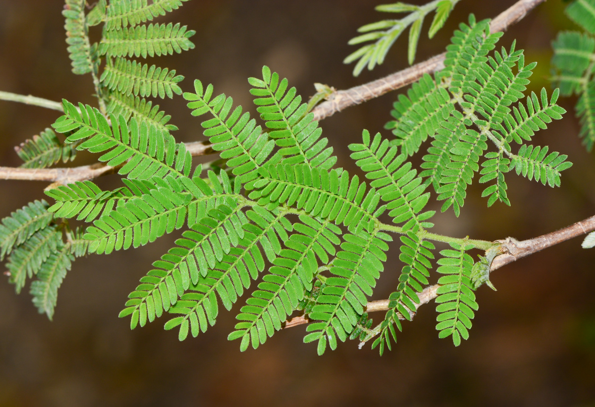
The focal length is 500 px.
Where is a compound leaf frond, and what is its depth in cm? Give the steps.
Pixel: (126, 143)
Edges: (59, 117), (190, 168)
Apparent size = sqrt((190 - 59)^2 + (168 - 117)^2) = 141 px
Physical size ≈ 2.8 cm
Distance = focal length * physical size / apparent size = 500 * 2.8 / 141 = 9.9 cm
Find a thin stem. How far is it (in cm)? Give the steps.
Pixel: (438, 236)
Edges: (378, 227), (491, 246)
Apparent size = sqrt((491 - 378)^2 + (246 - 227)^2) = 115 px
Physical size ≈ 2.4 cm
Distance = focal length * physical size / apparent size = 500 * 2.4 / 115 = 10.4 cm
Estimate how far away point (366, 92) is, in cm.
13.9
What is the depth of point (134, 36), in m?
0.120
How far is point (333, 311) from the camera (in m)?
0.098
